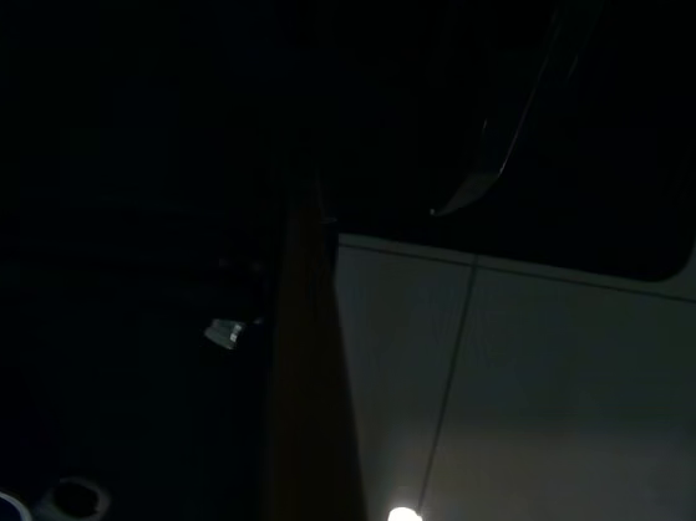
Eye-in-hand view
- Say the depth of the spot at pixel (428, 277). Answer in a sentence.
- Relative to the camera, the spot at pixel (428, 277) sits at a depth of 69.5 cm.
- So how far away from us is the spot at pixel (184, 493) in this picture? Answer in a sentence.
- The spot at pixel (184, 493) lies at roughly 74.2 cm from the camera.
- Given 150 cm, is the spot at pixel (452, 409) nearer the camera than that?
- Yes
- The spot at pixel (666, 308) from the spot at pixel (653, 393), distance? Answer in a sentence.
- The spot at pixel (666, 308) and the spot at pixel (653, 393) are 13.5 cm apart.
